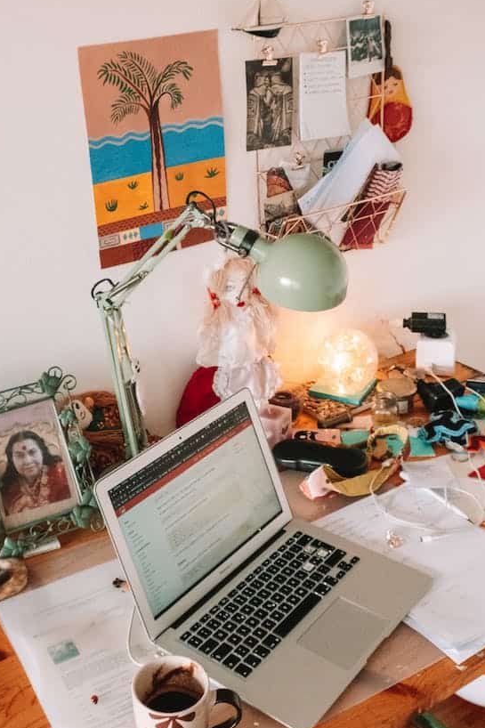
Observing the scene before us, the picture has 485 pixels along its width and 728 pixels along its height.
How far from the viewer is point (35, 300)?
1.42 metres

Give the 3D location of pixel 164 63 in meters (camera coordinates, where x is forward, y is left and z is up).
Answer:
(1.41, 0.14, 0.52)

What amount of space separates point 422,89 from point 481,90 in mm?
184

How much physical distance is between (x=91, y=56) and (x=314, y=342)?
78 centimetres

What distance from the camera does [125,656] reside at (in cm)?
115

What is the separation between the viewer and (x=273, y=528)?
132 centimetres

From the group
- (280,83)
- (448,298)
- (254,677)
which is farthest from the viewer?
(448,298)

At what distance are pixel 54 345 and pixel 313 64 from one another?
0.72 meters

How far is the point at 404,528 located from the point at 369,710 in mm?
358

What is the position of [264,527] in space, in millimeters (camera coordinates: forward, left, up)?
(1305, -33, -249)

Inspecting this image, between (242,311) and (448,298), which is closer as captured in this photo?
(242,311)

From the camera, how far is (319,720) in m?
1.03

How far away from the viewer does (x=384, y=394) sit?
1652 millimetres

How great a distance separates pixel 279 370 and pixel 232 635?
70 centimetres

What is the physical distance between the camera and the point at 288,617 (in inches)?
46.1

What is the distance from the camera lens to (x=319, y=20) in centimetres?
154

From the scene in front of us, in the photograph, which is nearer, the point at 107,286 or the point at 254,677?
the point at 254,677

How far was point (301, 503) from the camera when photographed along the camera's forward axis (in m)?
1.43

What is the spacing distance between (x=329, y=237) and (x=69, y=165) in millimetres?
589

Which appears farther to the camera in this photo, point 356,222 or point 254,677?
point 356,222

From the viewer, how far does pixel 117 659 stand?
3.77 ft

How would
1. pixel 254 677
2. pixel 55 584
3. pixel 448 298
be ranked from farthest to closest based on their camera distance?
pixel 448 298 → pixel 55 584 → pixel 254 677

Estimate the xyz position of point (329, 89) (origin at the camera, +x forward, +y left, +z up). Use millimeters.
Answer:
(1589, -169, 532)
